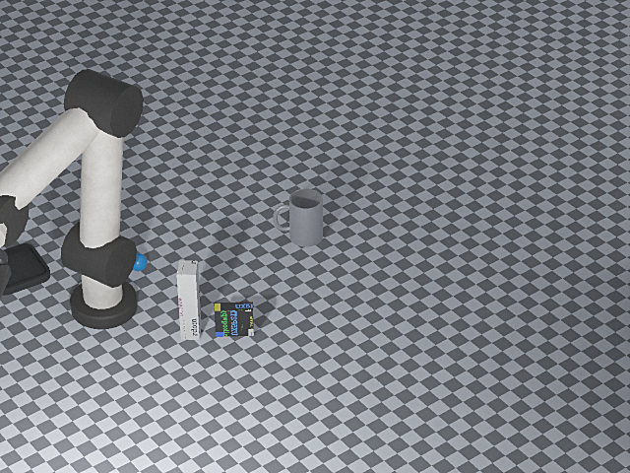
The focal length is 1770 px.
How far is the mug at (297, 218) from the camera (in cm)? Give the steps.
Real span ≈ 12.1 cm
Opposite edges: (297, 190), (297, 244)
Span in the image = 244 - 190 = 54 px
Depth = focal length · real span / span in the image = 1770 · 12.1 / 54 = 396.6 cm
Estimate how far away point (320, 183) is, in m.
4.148
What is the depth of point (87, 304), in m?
3.756
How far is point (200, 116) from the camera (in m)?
4.365
